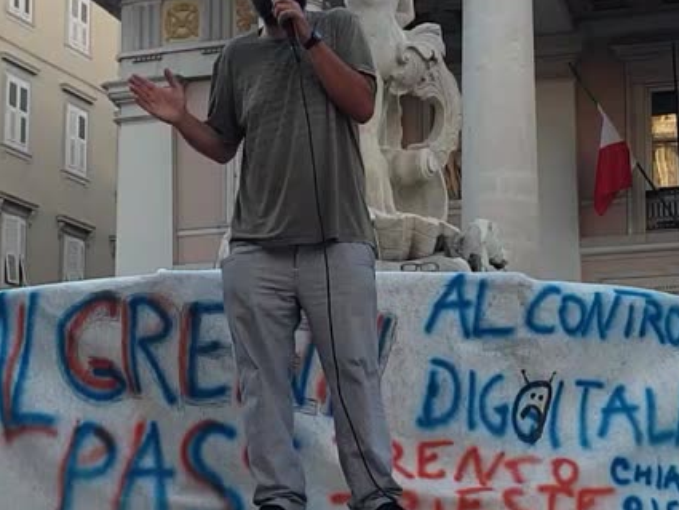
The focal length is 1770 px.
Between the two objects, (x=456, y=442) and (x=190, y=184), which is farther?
(x=190, y=184)

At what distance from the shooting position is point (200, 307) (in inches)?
279

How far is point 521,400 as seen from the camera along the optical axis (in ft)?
23.6

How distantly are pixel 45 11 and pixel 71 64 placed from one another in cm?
156

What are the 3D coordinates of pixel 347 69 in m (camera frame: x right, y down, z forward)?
(0.03, -0.59, 5.71)

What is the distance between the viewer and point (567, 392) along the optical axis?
726 centimetres

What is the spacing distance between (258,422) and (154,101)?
43.6 inches

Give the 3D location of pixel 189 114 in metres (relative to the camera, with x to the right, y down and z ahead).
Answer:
(-0.48, -0.45, 5.70)

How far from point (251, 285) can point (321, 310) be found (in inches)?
9.9

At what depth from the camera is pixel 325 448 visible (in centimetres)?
695

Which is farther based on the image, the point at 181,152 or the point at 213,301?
the point at 181,152

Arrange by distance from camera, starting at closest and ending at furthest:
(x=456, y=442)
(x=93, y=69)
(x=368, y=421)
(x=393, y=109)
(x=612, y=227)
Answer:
1. (x=368, y=421)
2. (x=456, y=442)
3. (x=393, y=109)
4. (x=612, y=227)
5. (x=93, y=69)

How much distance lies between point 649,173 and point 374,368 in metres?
24.1

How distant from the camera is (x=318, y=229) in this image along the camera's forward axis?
5.83 m

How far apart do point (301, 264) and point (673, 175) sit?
24.0 m

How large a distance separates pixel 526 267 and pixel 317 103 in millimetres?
18570

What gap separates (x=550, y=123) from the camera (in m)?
29.8

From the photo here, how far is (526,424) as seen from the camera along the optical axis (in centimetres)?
715

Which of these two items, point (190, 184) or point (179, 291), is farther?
point (190, 184)

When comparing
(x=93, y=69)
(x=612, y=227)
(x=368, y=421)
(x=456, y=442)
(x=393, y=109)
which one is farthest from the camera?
(x=93, y=69)

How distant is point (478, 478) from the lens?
7.03 metres

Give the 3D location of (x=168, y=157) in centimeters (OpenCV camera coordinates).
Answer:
(-297, -169, 3106)

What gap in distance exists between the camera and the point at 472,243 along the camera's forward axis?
371 inches
